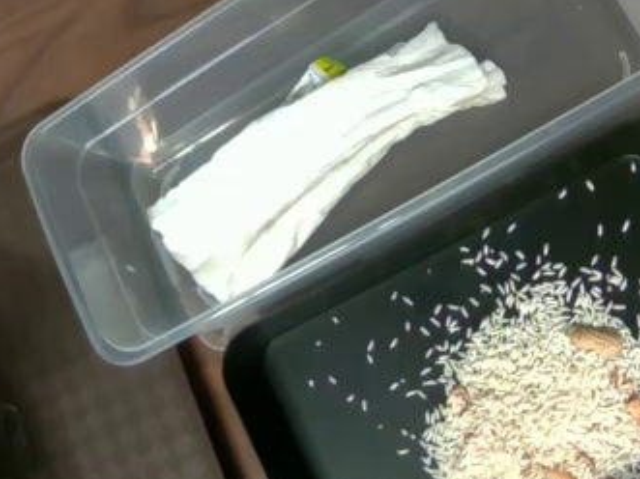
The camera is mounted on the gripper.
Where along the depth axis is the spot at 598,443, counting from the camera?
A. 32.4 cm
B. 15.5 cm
A
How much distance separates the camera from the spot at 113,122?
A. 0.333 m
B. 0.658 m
A
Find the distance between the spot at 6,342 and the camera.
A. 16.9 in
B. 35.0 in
A
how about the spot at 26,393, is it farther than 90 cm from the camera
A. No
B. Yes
A
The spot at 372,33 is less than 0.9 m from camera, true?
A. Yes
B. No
A
